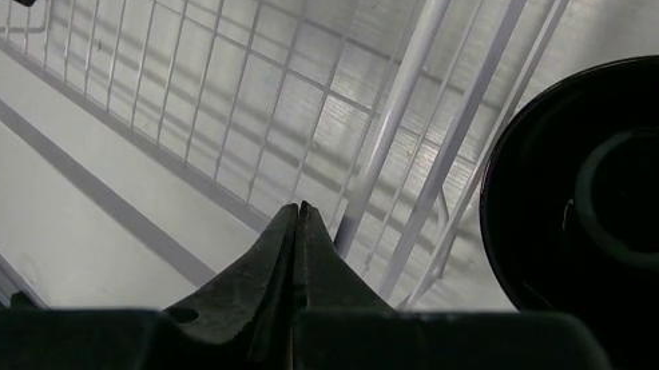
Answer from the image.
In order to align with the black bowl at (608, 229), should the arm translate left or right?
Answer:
Right
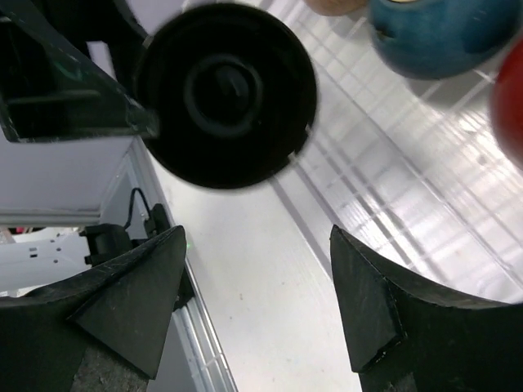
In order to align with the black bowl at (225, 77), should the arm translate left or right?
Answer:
Left
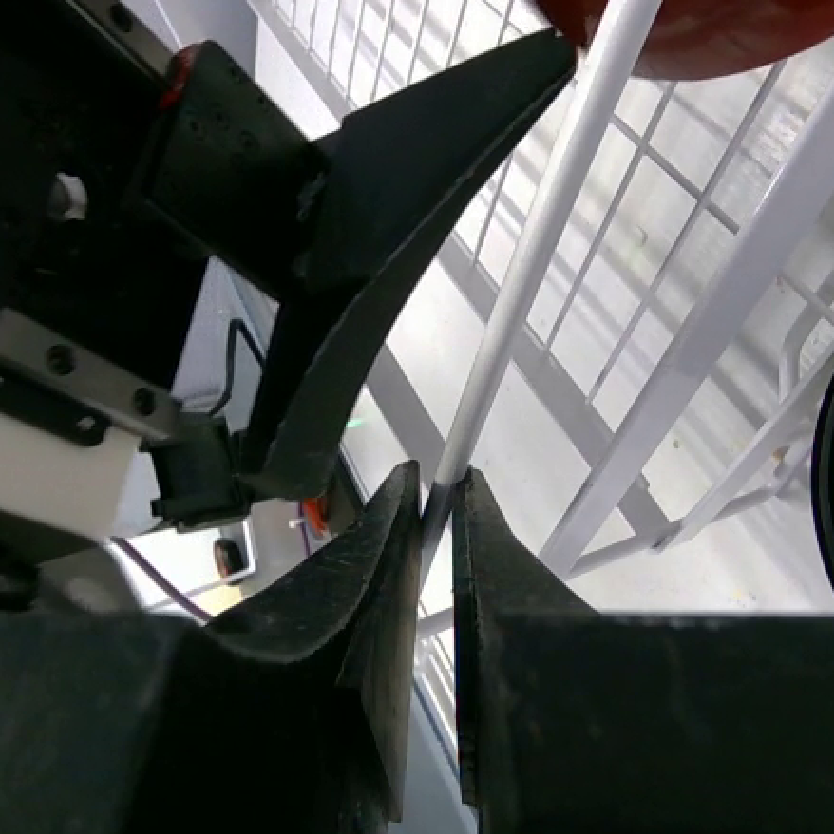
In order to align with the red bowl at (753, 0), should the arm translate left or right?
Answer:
Right
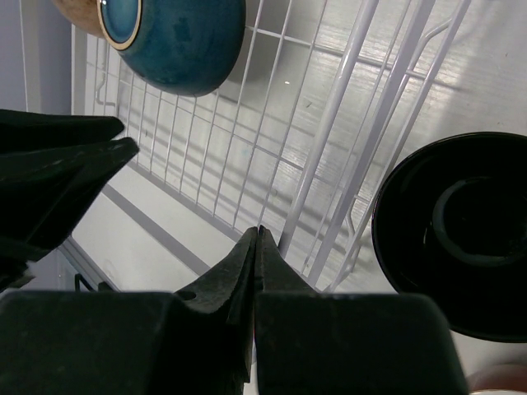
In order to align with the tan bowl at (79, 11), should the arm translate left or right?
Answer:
Left
